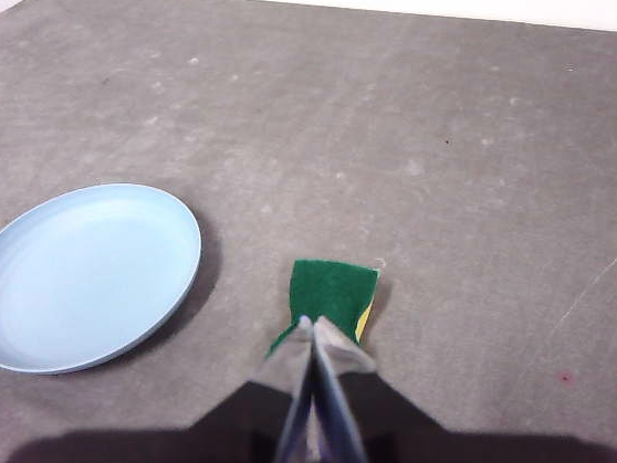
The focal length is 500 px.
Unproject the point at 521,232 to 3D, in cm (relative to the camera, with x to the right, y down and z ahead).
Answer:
(18.7, 0.1, 43.7)

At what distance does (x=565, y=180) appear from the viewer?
18.76 inches

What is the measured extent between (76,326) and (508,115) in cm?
48.1

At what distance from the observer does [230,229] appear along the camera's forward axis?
473 millimetres

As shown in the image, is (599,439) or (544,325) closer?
(599,439)

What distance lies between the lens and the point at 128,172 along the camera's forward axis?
54.2 cm

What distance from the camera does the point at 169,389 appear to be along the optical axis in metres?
0.365

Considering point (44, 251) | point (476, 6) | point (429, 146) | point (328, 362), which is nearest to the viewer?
point (328, 362)

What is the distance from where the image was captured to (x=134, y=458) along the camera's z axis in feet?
0.175

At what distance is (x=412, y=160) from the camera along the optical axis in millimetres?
517

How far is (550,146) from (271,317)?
338mm

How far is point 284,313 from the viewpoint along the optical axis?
0.402 m

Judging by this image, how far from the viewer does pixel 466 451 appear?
2.17 inches

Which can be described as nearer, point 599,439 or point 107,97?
point 599,439

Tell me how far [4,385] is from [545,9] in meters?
0.754

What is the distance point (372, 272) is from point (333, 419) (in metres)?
0.287

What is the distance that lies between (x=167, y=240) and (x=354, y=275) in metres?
0.185

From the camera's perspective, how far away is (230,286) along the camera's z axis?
425mm

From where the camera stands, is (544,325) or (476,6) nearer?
(544,325)

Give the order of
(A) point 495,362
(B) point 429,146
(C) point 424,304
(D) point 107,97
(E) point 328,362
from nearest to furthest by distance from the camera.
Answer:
(E) point 328,362, (A) point 495,362, (C) point 424,304, (B) point 429,146, (D) point 107,97

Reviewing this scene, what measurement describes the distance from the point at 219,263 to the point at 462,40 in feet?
1.543

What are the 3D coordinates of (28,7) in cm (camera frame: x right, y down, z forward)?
(-49.1, -39.3, 88.6)

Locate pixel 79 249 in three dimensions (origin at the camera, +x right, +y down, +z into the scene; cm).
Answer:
(-21.0, 1.6, 46.1)
